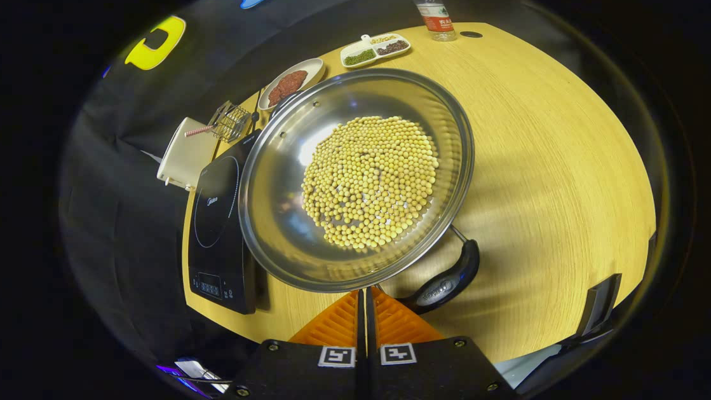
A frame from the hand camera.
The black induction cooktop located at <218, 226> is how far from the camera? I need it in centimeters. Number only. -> 28.5
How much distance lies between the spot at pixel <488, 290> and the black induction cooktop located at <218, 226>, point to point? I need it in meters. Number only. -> 0.390
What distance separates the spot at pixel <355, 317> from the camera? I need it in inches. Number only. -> 3.8
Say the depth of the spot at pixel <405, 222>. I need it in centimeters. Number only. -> 18.9
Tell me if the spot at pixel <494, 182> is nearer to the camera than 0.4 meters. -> Yes
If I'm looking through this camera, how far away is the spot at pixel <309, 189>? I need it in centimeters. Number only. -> 25.2
